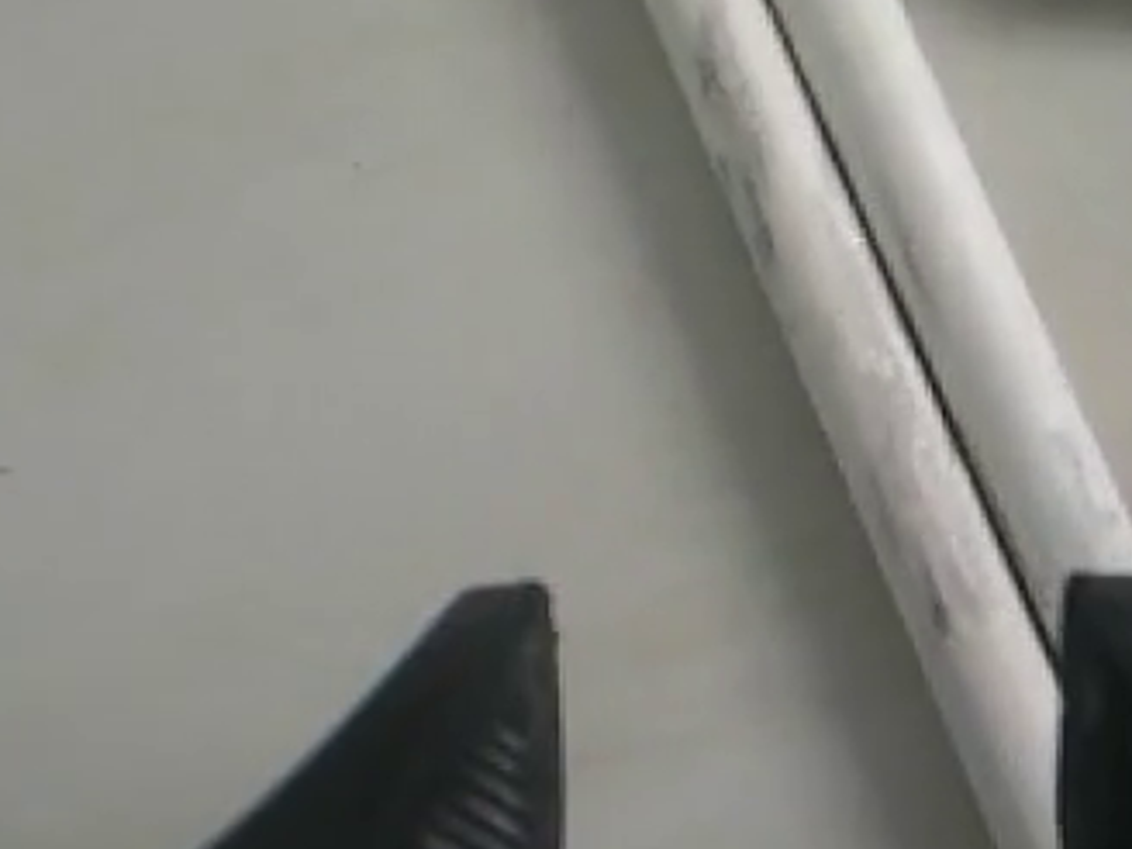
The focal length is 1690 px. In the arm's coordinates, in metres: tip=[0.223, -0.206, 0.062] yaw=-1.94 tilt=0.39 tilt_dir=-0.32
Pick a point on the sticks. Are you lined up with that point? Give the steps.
Sticks: pixel (729, 84)
Going straight down, the gripper lands at: (813, 541)
Gap right in the image ≈ -0.010 m
Gap up in the image ≈ 0.054 m
Image right, in the arm's axes = (cos(yaw), sin(yaw)) = (cos(-1.94), sin(-1.94)) = (-0.361, -0.933)
Image up, in the arm's axes = (-sin(yaw), cos(yaw)) = (0.933, -0.361)
Move = gap right · image right + gap up · image up = -0.010 · (-0.361, -0.933) + 0.054 · (0.933, -0.361) = (0.054, -0.010) m
Goal = tip + move = (0.223, -0.206) + (0.054, -0.010) = (0.277, -0.216) m
Distance to move = √(0.054² + (-0.010)²) = 0.055 m
Lined up (within 0.02 m)? 0.055 ≥ 0.02, so no
